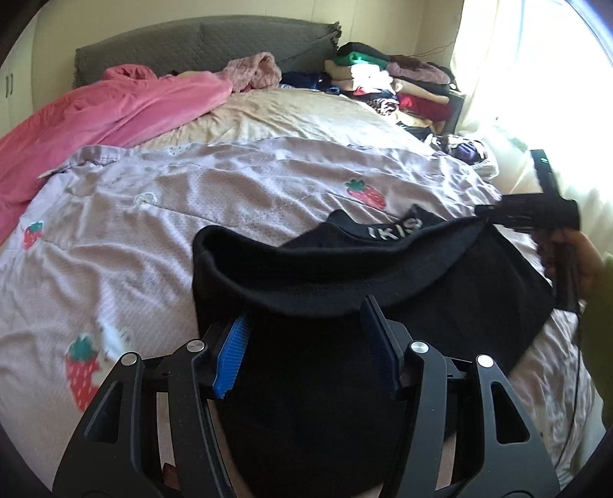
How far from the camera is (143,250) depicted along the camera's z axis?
198 mm

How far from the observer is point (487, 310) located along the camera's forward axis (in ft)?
0.604

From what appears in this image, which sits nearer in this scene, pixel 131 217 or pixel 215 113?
pixel 131 217

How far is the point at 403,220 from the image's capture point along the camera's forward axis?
0.931ft

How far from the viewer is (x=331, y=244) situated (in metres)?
0.234

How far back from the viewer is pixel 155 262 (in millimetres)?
190

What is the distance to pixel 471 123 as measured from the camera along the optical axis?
1262mm

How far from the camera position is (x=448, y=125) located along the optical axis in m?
1.393

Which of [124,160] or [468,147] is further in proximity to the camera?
[468,147]

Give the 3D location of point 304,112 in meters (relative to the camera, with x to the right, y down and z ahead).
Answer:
(-0.005, -0.488, 0.779)

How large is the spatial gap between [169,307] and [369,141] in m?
0.643

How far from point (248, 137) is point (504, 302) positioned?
579mm

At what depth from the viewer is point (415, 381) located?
0.061 m

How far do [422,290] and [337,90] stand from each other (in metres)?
1.495

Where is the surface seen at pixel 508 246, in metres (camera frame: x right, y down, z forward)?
(0.304, 0.003, 0.257)

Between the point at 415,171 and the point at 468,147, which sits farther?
the point at 468,147

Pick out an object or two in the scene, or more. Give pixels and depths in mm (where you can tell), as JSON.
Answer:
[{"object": "pink blanket", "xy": [96, 115]}, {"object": "black garment", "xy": [345, 268]}, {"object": "strawberry-print quilt", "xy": [192, 215], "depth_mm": 244}]

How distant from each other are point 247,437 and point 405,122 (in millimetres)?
1732
